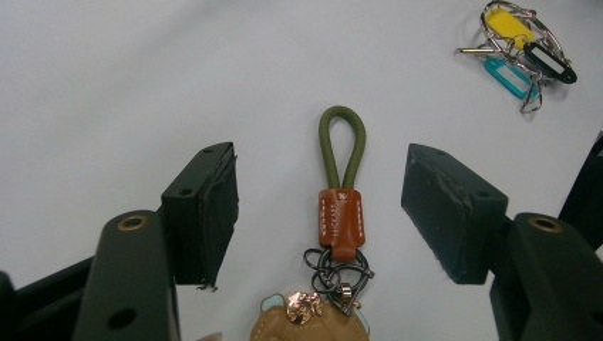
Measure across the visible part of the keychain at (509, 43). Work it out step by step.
True size ~ 8.2 cm
Edge pixels: (481, 17), (551, 83)
Size in pixels = sqrt((551 - 481)**2 + (83 - 17)**2) = 96 px
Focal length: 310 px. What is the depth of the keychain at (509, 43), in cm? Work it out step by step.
Depth = focal length * true size / size in pixels = 310 * 8.2 / 96 = 26.5 cm
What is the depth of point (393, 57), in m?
0.251
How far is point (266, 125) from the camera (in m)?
0.211
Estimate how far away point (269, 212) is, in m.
0.184
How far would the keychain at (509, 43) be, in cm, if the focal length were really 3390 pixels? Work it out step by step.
Depth = focal length * true size / size in pixels = 3390 * 8.2 / 96 = 289.6 cm
